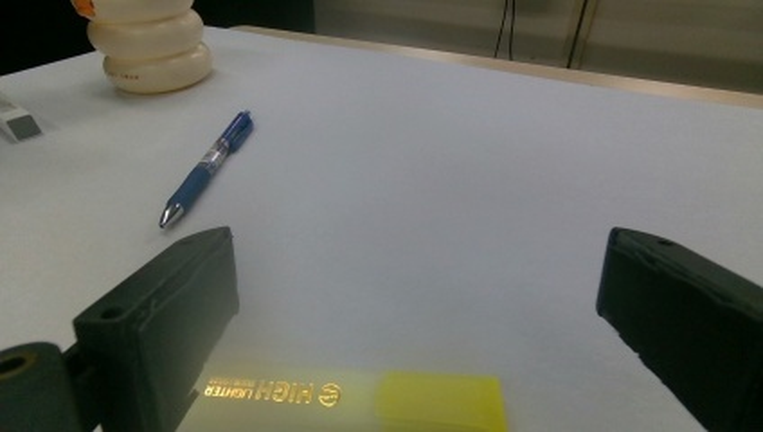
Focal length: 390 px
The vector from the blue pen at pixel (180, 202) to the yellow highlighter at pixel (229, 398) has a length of 13.5 centimetres.
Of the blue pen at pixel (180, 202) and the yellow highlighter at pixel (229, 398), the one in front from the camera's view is the yellow highlighter.
